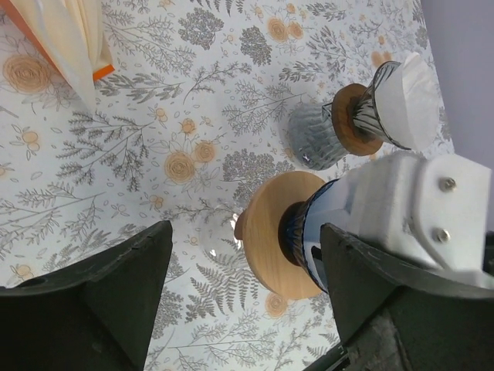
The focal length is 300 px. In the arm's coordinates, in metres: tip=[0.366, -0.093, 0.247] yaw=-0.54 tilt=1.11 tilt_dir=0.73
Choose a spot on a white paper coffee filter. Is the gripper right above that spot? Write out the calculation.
White paper coffee filter: at (398, 104)
Going straight down, the gripper lands at: (139, 231)
Offset right in the image ≈ 0.217 m
Offset up in the image ≈ 0.137 m
Image right, in the arm's axes = (cos(yaw), sin(yaw)) = (cos(-0.54), sin(-0.54)) = (0.858, -0.514)
Image up, in the arm's axes = (-sin(yaw), cos(yaw)) = (0.514, 0.858)
Move = offset right × image right + offset up × image up = 0.217 × (0.858, -0.514) + 0.137 × (0.514, 0.858) = (0.257, 0.006) m
New position = tip + move = (0.366, -0.093) + (0.257, 0.006) = (0.623, -0.087) m
Distance to move = √(0.257² + 0.006²) = 0.257 m
Lined up (within 0.02 m)? 0.257 ≥ 0.02, so no
